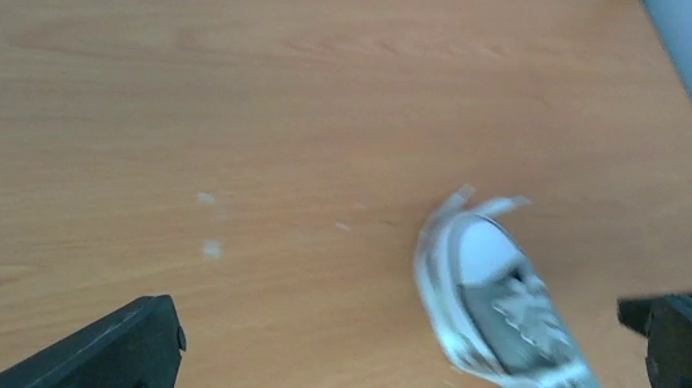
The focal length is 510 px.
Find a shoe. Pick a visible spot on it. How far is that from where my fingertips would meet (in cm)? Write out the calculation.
Where the fingertips would meet: at (413, 326), depth ≈ 9.5 cm
Shoe: at (499, 304), depth ≈ 39.9 cm
Forward = object depth - fingertip depth = 39.9 - 9.5 = 30.4 cm
Right of the fingertips ≈ 7.0 cm
Down from the fingertips ≈ 9.2 cm
Straight-line distance = sqrt(forward^2 + right^2 + down^2) = sqrt(30.4^2 + 7.0^2 + 9.2^2) = 32.5 cm
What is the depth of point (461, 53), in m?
0.56
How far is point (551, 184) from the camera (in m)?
0.54
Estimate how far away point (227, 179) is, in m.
0.39
